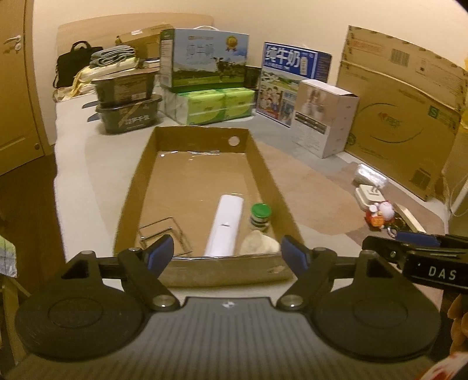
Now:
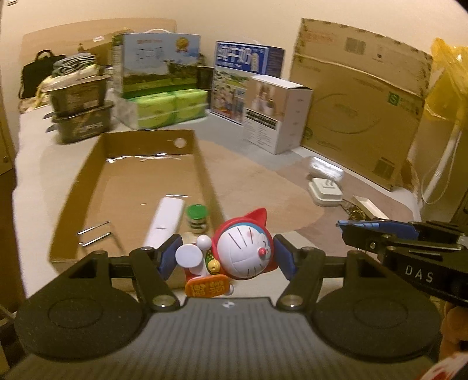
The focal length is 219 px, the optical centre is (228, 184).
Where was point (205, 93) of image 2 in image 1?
[253, 92]
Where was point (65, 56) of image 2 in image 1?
[102, 48]
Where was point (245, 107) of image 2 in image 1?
[295, 110]
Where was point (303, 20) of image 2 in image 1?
[350, 27]
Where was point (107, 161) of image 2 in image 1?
[159, 154]
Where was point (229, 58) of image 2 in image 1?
[277, 59]
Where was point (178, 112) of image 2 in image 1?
[227, 110]
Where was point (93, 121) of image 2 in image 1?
[140, 113]
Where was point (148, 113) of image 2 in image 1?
[198, 109]
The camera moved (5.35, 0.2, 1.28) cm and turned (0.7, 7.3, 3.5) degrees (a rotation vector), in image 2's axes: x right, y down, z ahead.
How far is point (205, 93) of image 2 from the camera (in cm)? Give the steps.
Same point in image 1: (253, 92)
Lens distortion: too large to triangulate
Depth: about 68.6 cm
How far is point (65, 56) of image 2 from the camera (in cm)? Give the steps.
Same point in image 1: (102, 48)
Lens distortion: too large to triangulate
Depth: about 96.2 cm
